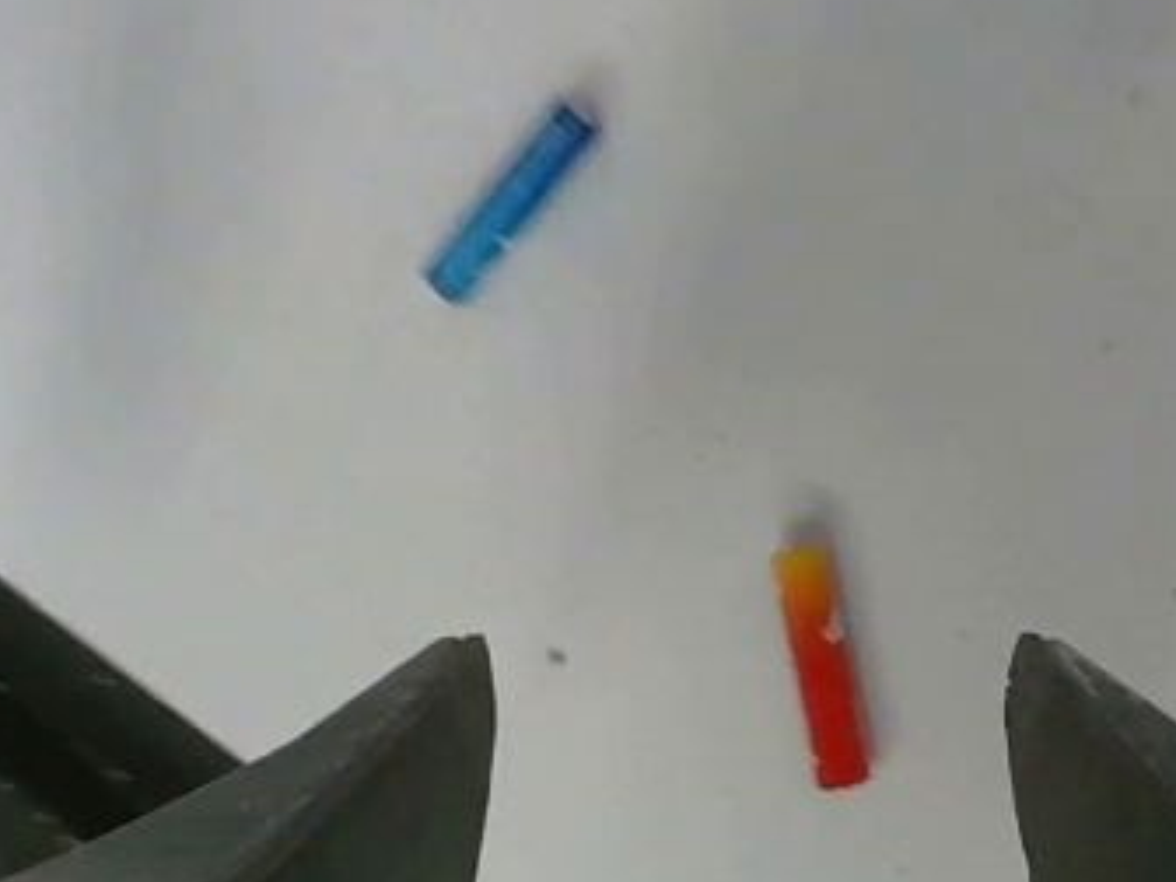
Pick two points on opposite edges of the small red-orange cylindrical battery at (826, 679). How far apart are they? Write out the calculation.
True span: about 4.3 cm
Opposite edges: (799, 549), (848, 785)
Span in pixels = sqrt((848 - 799)^2 + (785 - 549)^2) = 241 px
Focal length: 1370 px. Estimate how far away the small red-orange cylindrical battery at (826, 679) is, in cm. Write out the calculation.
Depth = focal length * true span / span in pixels = 1370 * 4.3 / 241 = 24.4 cm
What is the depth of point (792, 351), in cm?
24.9
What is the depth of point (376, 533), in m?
0.282
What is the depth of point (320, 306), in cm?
28.1
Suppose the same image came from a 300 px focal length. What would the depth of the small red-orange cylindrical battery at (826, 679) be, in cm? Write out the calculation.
Depth = focal length * true span / span in pixels = 300 * 4.3 / 241 = 5.4 cm
